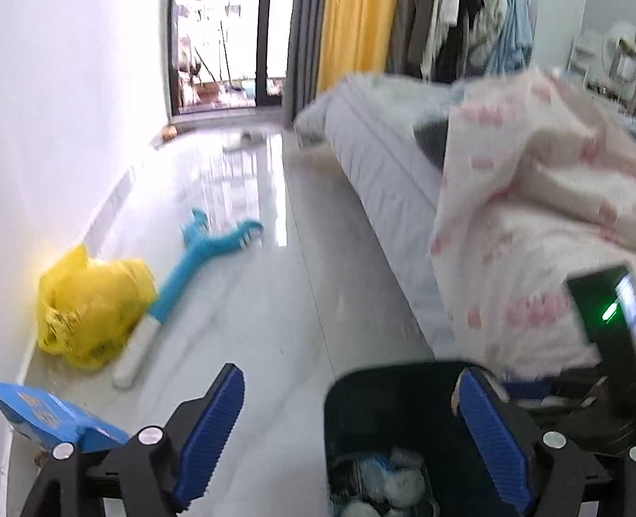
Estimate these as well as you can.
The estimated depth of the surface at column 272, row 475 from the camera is 49.8 centimetres.
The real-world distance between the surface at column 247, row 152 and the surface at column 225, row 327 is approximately 107.2 centimetres.
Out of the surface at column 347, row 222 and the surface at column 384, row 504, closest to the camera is the surface at column 384, row 504.
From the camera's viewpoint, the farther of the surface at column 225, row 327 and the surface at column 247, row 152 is the surface at column 247, row 152.
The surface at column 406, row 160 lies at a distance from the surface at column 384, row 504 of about 62.6 centimetres.
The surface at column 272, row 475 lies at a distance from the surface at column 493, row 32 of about 239.5 centimetres.
